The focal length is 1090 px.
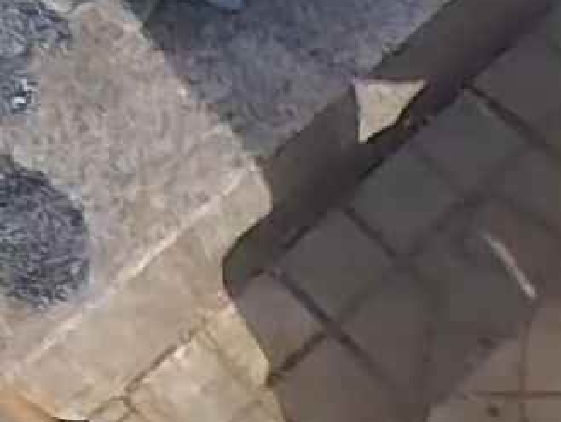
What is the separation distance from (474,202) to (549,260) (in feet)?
0.262

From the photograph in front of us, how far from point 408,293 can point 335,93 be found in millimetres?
187

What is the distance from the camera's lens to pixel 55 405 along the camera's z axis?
82.9 cm

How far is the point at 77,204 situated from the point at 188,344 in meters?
0.166

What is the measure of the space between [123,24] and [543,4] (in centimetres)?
35.0

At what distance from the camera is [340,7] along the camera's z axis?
0.809 m

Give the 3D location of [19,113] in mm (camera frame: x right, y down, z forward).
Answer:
(-185, -70, 802)

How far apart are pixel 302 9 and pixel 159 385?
0.311m

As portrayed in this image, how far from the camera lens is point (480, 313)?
86.1cm

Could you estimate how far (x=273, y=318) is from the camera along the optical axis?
0.881 meters

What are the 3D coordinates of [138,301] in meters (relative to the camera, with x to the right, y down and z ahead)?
(-0.099, 0.064, 0.791)

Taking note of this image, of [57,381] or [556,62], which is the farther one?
[556,62]

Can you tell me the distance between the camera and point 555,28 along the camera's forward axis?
3.030ft

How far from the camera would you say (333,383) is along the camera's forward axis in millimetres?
853

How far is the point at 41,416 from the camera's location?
2.717ft

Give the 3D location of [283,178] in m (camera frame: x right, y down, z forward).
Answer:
(0.003, -0.024, 0.809)

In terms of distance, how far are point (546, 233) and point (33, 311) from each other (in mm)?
401

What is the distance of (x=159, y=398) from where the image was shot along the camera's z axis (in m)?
0.865

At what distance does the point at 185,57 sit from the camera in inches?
31.85
